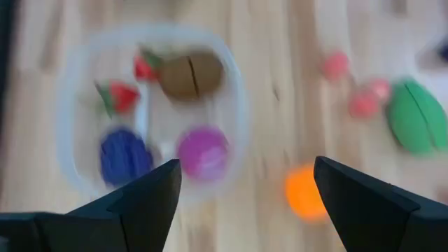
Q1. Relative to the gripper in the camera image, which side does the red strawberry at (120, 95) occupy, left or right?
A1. left

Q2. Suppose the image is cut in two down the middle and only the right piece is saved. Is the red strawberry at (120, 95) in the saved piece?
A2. no

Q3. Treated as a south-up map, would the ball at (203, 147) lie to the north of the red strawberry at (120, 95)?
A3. yes

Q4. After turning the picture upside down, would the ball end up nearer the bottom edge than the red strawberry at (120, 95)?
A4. no

